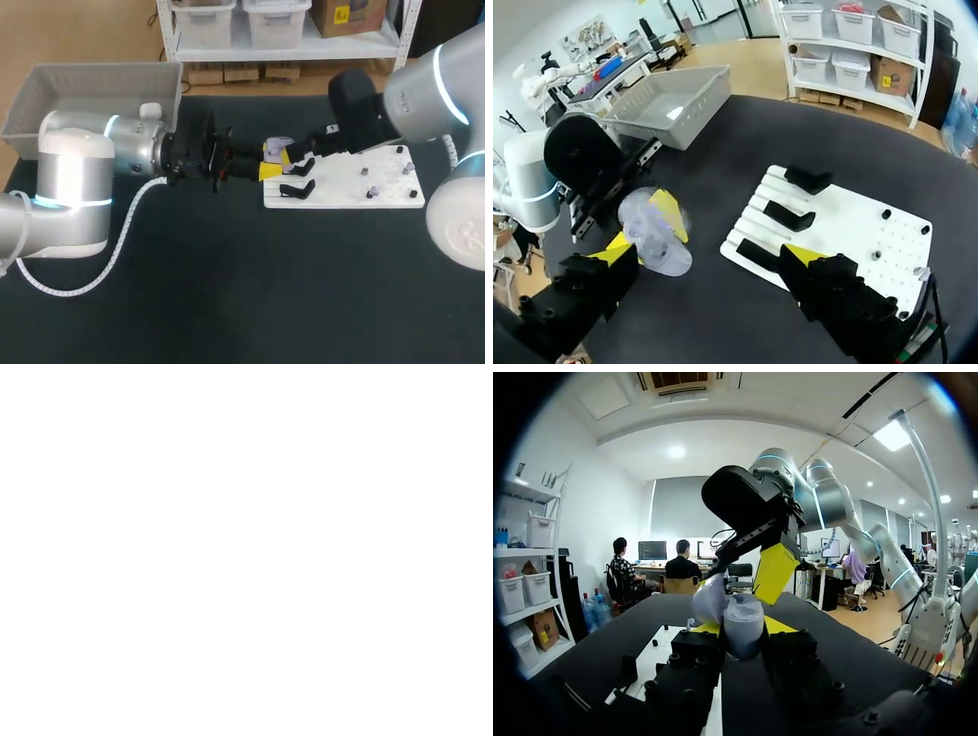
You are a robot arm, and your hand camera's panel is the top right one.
Check whether the distance from the camera to the point at column 696, row 90 is below 100 centimetres. (yes/no)

yes

I'd like to know the distance between the point at column 850, row 196 and the point at column 727, row 71. No need to be exact. Tell me briefly.

39 centimetres or so.

Looking at this photo, what's the depth of the point at column 850, row 196? No need to be exact. Tell me briefly.

It's about 25 centimetres away.

